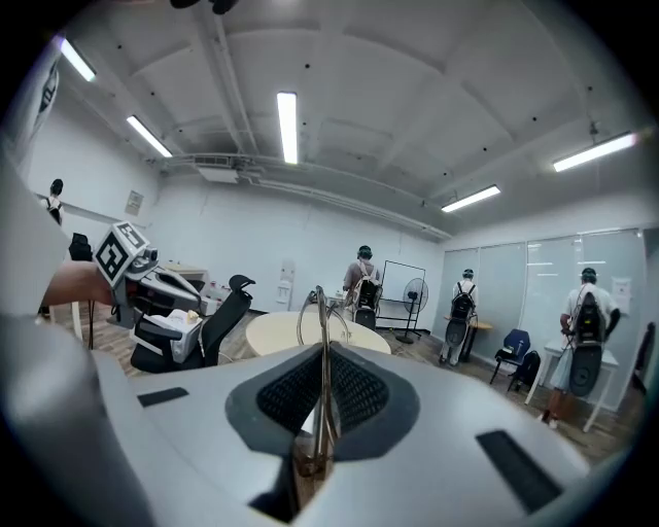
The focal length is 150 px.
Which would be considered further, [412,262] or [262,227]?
[412,262]

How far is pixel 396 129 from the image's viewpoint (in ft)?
6.566

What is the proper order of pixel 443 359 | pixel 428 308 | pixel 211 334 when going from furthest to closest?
pixel 428 308 > pixel 443 359 > pixel 211 334

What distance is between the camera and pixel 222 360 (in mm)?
1369

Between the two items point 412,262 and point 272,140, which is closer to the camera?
point 272,140

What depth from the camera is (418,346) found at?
282.0 centimetres

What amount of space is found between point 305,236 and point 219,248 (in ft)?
6.488

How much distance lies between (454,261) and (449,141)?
2.800 metres

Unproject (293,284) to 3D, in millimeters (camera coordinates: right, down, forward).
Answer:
(-766, 375, 3353)

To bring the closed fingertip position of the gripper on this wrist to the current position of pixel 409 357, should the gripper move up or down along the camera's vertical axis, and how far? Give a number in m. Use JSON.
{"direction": "down", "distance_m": 1.502}

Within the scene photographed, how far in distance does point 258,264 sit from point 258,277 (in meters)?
0.293

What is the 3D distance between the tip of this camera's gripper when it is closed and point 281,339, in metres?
0.895

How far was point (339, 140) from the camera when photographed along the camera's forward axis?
8.352 feet

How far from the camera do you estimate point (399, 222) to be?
3479 mm

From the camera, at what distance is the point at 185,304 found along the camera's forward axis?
0.214m

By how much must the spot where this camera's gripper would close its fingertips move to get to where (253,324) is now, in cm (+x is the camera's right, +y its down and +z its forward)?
(-50.2, 33.5, 85.5)

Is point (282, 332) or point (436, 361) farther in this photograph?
point (436, 361)

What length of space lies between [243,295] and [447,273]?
4527 millimetres

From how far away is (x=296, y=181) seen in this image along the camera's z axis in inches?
129.27

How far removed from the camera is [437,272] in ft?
12.546

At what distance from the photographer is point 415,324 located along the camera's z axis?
3.566 metres

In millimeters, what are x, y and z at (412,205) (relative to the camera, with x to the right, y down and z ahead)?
(2203, -1644, 3657)

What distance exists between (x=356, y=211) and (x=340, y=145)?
1.530 metres

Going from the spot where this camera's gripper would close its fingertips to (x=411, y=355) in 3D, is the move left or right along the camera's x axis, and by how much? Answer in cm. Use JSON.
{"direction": "right", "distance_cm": 148.1}

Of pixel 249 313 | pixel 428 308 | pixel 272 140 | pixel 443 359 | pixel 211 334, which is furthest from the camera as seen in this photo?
pixel 428 308

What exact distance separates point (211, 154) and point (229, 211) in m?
1.306

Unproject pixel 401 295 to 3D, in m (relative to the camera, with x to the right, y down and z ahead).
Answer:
(1.736, 0.683, 3.513)
